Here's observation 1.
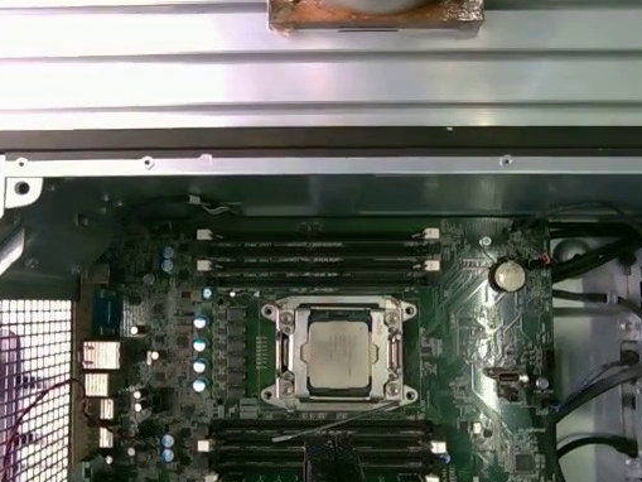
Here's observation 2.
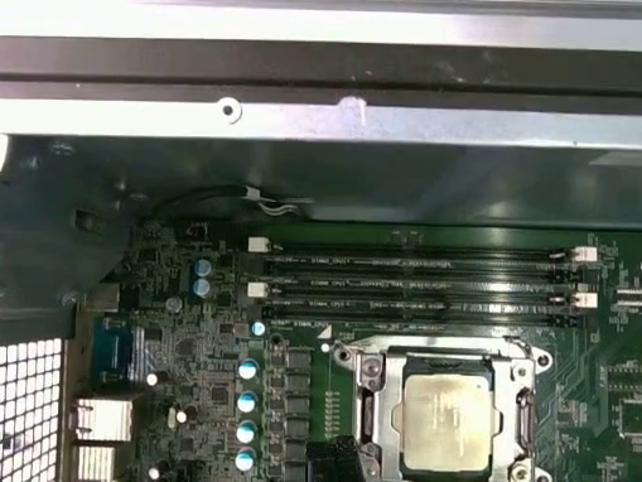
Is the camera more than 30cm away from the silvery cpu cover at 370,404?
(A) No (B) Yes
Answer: A
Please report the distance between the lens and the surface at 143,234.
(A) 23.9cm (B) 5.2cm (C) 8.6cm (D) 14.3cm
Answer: A
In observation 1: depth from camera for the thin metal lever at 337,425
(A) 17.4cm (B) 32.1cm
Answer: B
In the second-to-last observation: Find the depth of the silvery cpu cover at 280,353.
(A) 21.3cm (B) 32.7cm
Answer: B
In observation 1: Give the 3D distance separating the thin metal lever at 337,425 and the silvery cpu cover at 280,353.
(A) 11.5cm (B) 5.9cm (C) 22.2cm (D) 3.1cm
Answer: B
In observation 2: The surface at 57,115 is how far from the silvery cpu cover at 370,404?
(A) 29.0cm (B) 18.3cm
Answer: B
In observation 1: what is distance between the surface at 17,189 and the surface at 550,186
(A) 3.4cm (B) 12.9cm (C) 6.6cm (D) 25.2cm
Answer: D
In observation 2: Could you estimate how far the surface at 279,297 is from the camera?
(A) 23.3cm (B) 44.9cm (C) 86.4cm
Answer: A
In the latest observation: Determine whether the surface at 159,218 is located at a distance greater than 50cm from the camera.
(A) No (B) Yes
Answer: A
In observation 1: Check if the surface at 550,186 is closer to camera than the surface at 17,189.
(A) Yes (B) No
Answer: B
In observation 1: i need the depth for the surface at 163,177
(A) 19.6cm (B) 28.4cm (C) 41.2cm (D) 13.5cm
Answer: A
